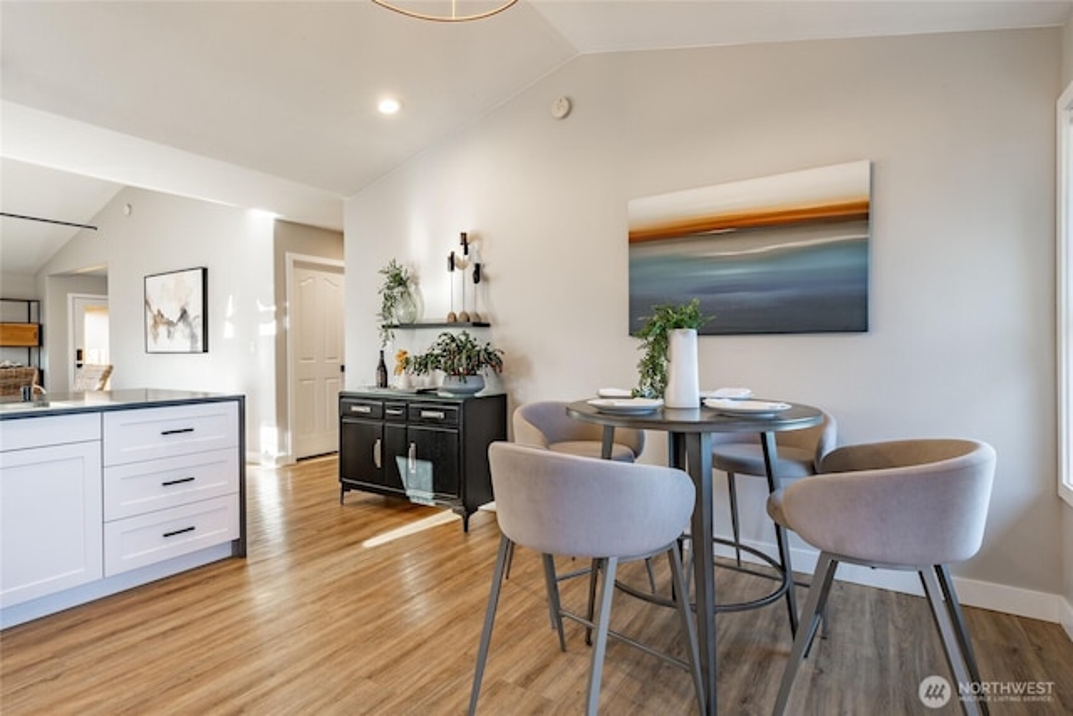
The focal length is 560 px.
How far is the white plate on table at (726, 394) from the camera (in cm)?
229.3
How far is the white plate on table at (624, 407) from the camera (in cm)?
198.0
